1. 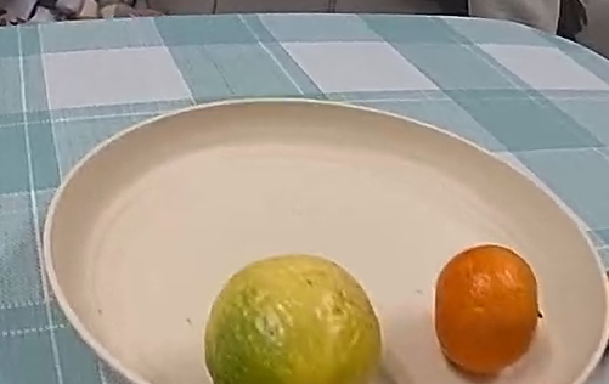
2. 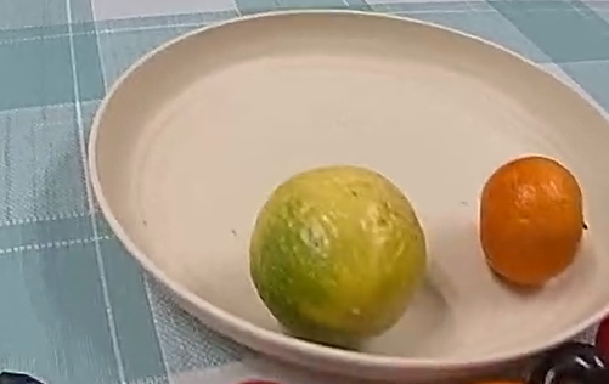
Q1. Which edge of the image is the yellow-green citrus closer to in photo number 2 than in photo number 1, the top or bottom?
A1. top

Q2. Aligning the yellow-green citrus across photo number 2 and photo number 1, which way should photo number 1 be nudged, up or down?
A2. up

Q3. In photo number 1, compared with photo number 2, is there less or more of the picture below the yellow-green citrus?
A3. less

